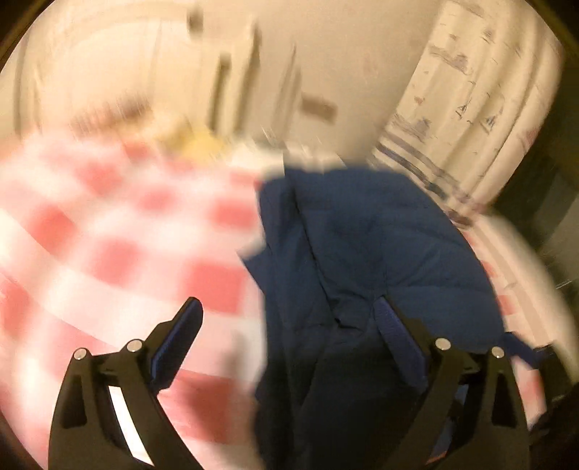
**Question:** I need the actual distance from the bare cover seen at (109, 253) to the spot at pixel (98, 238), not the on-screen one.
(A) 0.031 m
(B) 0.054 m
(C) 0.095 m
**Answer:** (A) 0.031 m

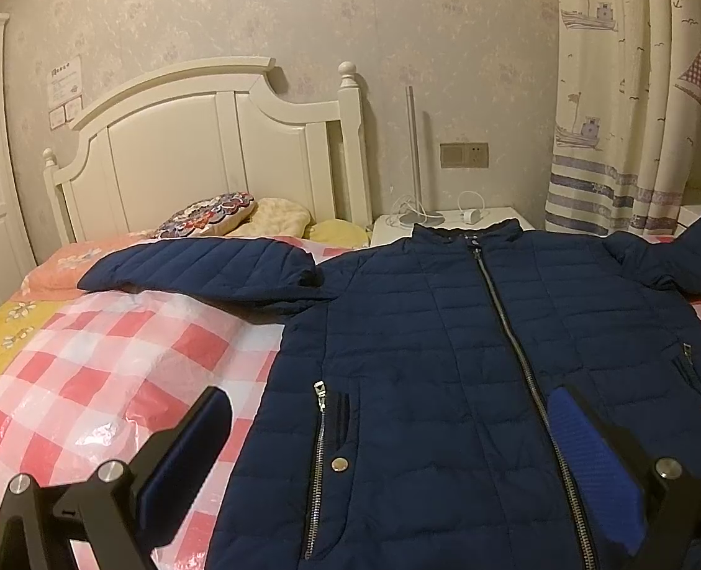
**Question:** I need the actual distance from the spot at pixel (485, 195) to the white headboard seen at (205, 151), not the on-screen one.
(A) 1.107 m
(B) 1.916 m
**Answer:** (A) 1.107 m

